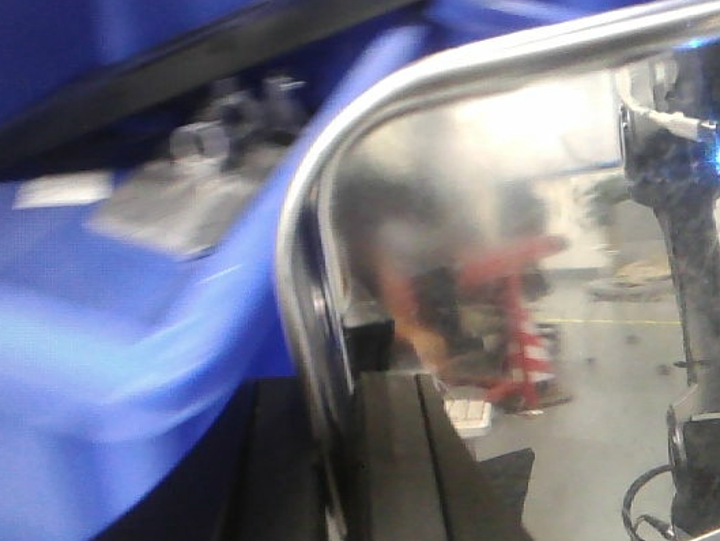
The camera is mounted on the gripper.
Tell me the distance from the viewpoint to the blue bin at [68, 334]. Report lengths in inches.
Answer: ~7.3 inches
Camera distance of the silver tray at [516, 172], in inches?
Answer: ~4.7 inches
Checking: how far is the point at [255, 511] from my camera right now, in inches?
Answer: ~3.1 inches
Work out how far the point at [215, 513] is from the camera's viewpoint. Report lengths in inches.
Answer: ~2.9 inches
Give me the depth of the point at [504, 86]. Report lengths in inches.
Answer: ~4.3 inches
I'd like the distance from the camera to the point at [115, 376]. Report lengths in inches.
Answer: ~7.0 inches
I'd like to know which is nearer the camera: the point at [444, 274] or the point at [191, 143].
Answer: the point at [444, 274]
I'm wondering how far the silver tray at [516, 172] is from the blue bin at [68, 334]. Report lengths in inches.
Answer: ~5.2 inches
